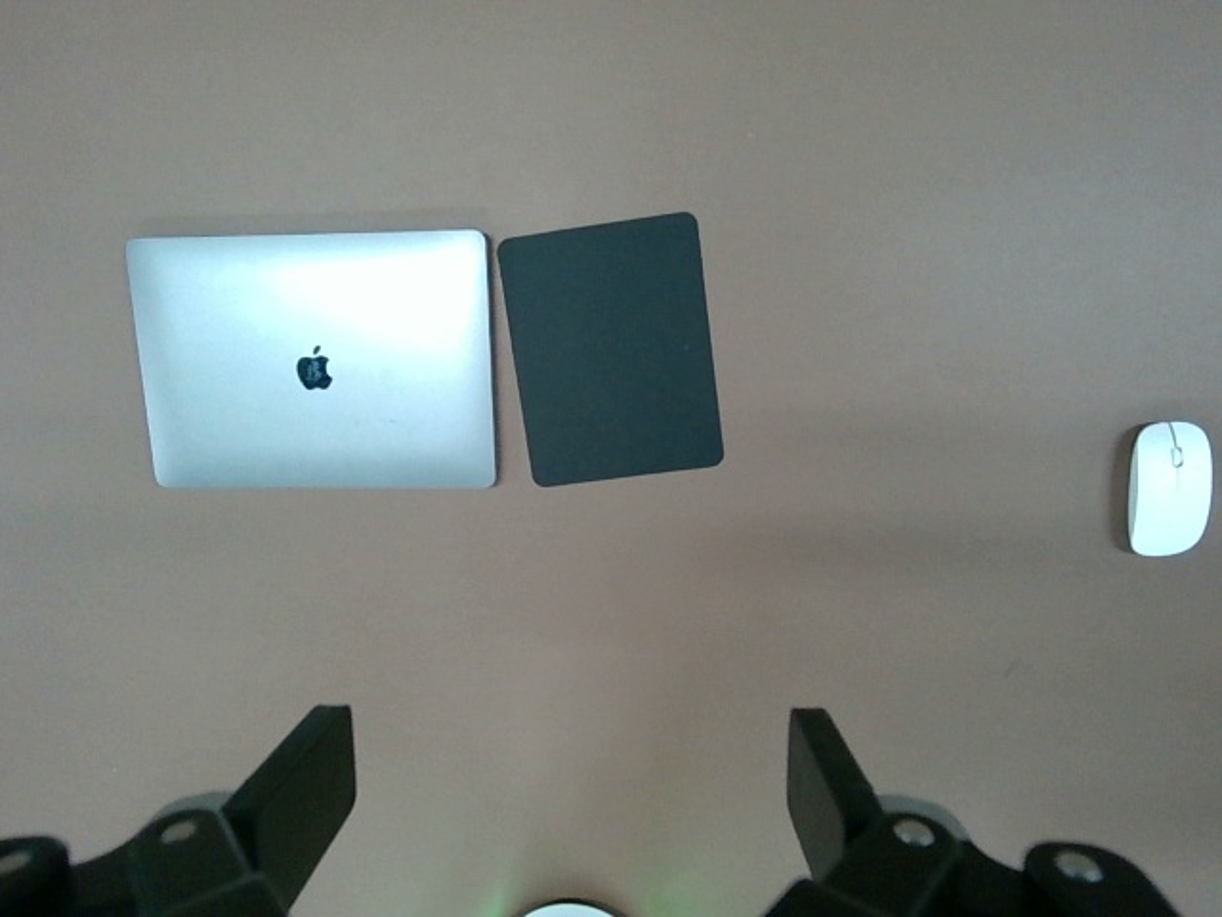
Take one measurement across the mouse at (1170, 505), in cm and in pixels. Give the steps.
Physical size ~ 11.3 cm
Edge pixels: (1170, 421), (1170, 554)
Apparent size = 554 - 421 = 133 px
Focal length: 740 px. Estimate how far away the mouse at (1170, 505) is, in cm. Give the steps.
Depth = focal length * physical size / apparent size = 740 * 11.3 / 133 = 62.9 cm
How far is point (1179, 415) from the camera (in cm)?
60.5
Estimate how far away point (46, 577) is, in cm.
67.3
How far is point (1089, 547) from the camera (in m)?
0.628
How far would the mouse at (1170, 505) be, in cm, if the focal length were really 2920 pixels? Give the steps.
Depth = focal length * physical size / apparent size = 2920 * 11.3 / 133 = 248.1 cm
